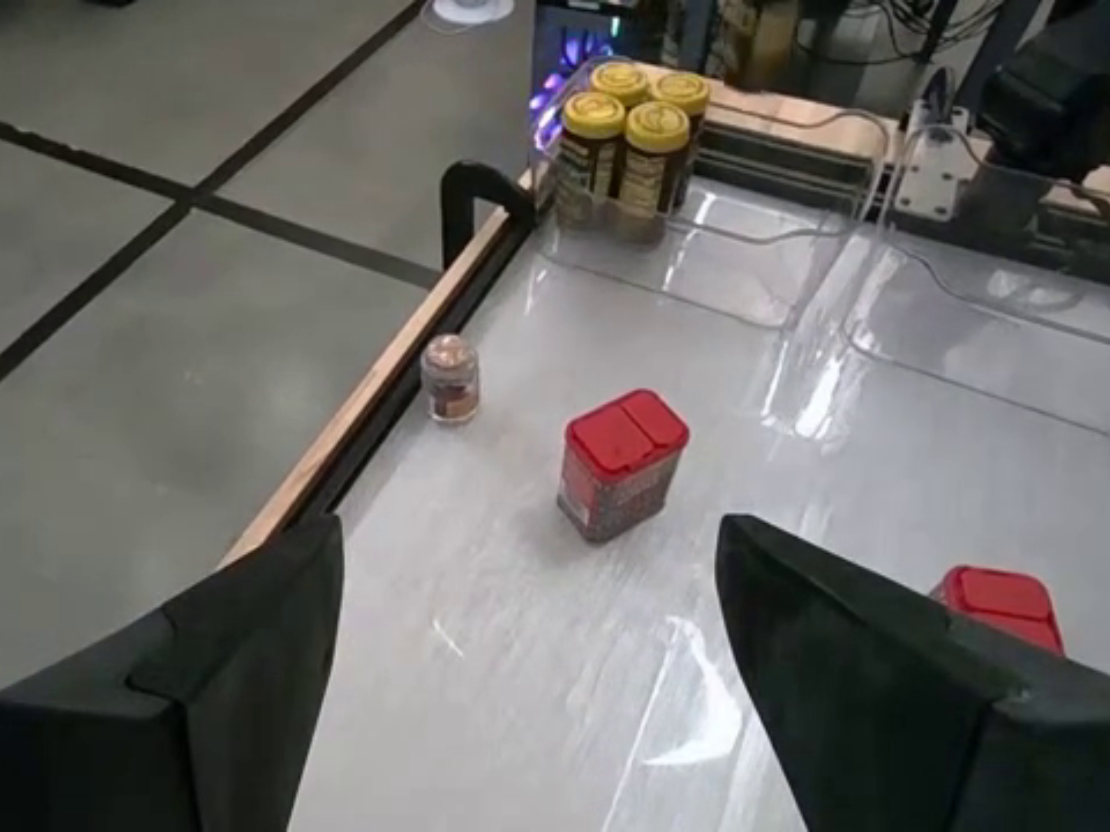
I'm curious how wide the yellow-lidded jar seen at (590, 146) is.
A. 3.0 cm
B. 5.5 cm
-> B
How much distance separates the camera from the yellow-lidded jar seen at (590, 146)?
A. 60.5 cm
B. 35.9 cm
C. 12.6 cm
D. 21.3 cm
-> A
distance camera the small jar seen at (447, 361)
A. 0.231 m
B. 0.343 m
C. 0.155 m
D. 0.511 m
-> D
